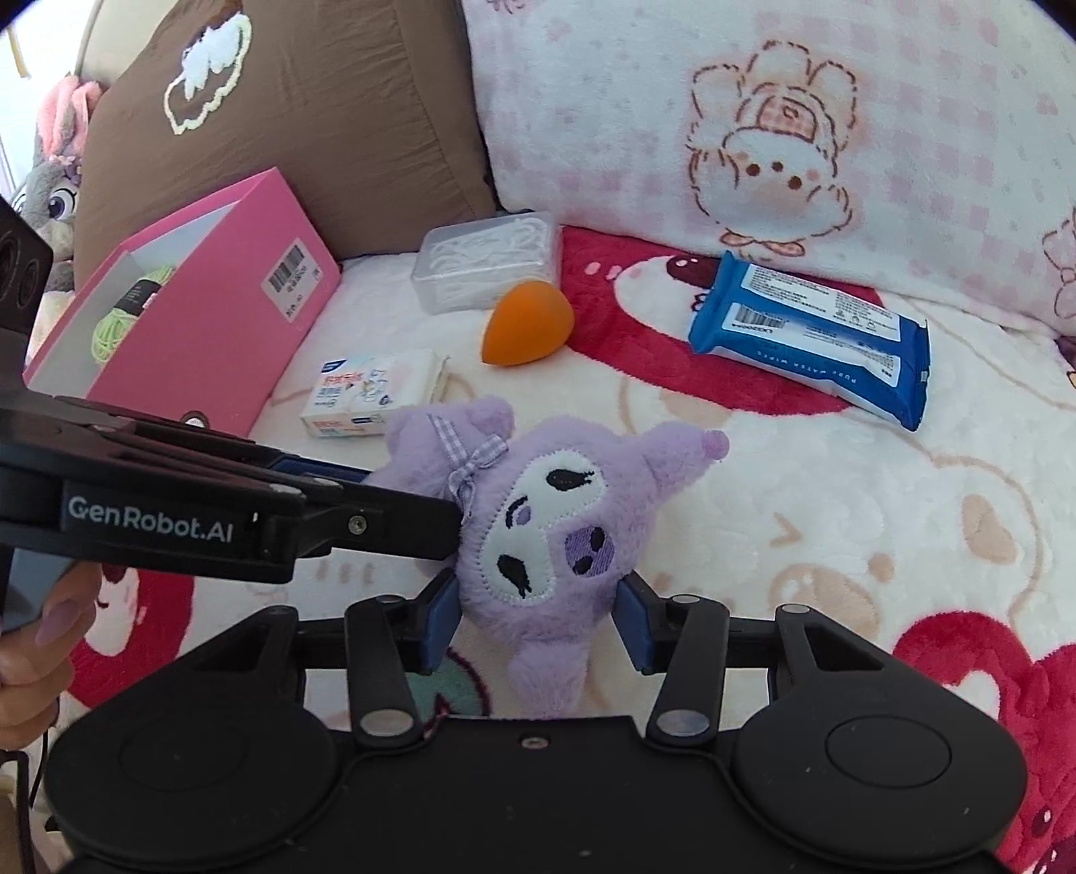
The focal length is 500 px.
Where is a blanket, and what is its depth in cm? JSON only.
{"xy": [840, 538], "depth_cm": 17.6}
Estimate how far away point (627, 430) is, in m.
0.226
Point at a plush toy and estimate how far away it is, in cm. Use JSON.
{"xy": [545, 518], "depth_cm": 13.4}
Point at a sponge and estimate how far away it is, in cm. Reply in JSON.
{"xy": [528, 323], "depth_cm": 24.6}
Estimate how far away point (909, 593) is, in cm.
15.5
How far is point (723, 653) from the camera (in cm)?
7.7
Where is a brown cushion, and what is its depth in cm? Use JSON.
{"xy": [302, 115], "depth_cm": 26.0}
